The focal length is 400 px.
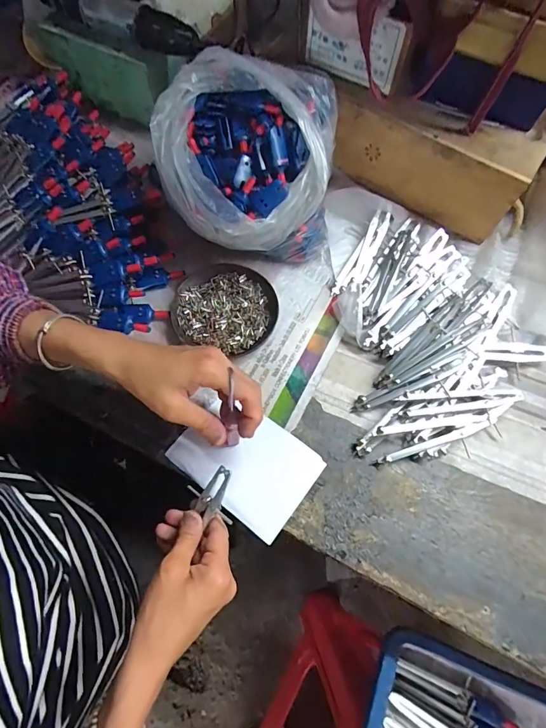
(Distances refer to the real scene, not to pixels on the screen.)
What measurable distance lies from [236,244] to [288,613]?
819mm

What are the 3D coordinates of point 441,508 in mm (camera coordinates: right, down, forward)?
(165, 141, 389)

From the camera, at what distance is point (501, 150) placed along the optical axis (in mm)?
417

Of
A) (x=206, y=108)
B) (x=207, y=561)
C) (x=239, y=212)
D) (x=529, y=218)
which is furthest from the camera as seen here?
(x=529, y=218)

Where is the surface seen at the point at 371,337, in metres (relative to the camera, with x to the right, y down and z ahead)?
(0.109, -0.029, 0.438)

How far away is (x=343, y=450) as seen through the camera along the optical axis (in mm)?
408

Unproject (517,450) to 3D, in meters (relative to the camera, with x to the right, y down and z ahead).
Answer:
(0.252, 0.089, 0.409)

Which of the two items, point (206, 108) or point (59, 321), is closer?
point (59, 321)

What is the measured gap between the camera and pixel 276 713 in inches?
28.24

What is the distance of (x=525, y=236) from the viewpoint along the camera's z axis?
19.57 inches

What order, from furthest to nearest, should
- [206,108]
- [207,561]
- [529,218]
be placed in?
1. [529,218]
2. [206,108]
3. [207,561]

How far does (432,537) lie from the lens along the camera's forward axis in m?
0.379

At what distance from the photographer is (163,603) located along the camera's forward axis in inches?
11.73

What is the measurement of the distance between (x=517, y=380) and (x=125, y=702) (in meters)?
0.456

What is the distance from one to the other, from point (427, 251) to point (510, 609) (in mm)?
373

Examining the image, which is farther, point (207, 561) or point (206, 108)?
point (206, 108)

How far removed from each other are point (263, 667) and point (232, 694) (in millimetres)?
81

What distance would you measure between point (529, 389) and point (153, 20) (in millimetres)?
575

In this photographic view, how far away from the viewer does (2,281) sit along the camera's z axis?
32.9 cm

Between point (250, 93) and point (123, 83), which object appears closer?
point (250, 93)

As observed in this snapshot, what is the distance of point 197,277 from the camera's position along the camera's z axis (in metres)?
0.462

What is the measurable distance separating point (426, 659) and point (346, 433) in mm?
296

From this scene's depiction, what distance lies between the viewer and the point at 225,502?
38.4 cm
